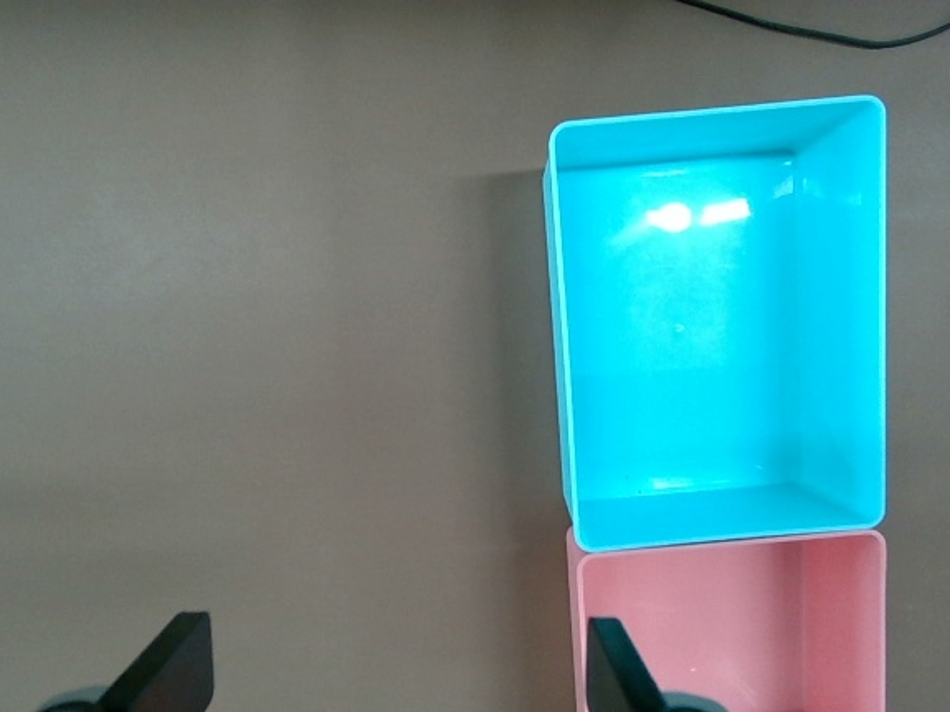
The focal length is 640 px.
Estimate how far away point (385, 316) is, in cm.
56.8
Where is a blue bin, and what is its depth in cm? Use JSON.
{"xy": [716, 235], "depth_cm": 56.2}
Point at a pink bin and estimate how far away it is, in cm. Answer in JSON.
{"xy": [760, 626], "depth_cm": 59.6}
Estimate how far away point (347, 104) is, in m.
0.55
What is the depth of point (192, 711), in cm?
13.9
